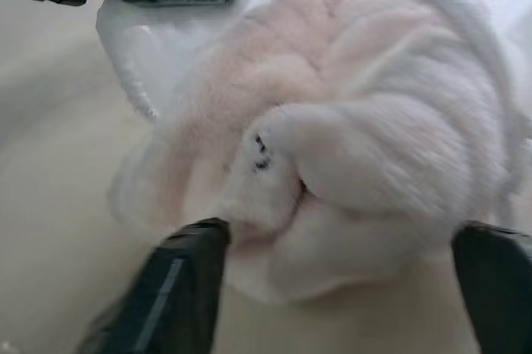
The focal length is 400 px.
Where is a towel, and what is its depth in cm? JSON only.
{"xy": [337, 125], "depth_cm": 8.4}
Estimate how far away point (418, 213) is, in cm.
8.4
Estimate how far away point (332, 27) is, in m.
0.120
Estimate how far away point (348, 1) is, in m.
0.119
